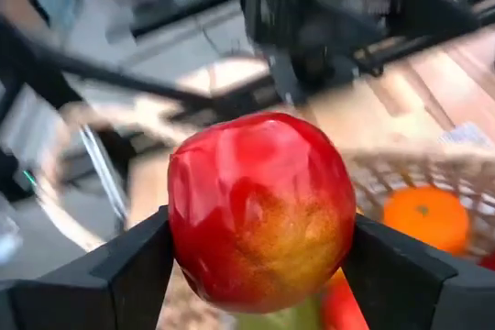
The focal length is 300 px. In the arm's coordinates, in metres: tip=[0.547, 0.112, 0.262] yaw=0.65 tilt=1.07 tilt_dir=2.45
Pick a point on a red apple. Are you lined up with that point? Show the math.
Red apple: pixel (261, 211)
Spot straight below the gripper: (258, 217)
Error right in the picture: about 0.009 m
Error up in the picture: about -0.014 m (measured parallel to the ground, though from here the point appears above the landing spot)
Picture right, in the arm's axes = (cos(yaw), sin(yaw)) = (cos(0.65), sin(0.65)) = (0.796, 0.605)
Picture up, in the arm's axes = (-sin(yaw), cos(yaw)) = (-0.605, 0.796)
Move = error right * picture right + error up * picture up = 0.009 * (0.796, 0.605) + (-0.014) * (-0.605, 0.796) = (0.016, -0.006) m
Target = tip + move = (0.547, 0.112) + (0.016, -0.006) = (0.563, 0.106) m
Distance to move = sqrt(0.016^2 + (-0.006)^2) = 0.017 m
Lined up (within 0.02 m)? 0.017 < 0.02, so yes
